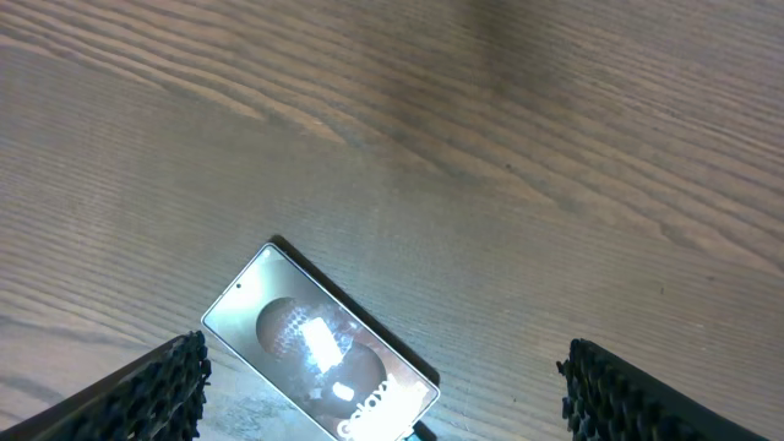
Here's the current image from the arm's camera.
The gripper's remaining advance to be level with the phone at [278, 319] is 5.8 inches.
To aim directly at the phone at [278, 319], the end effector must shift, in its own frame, down.
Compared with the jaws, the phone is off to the left.
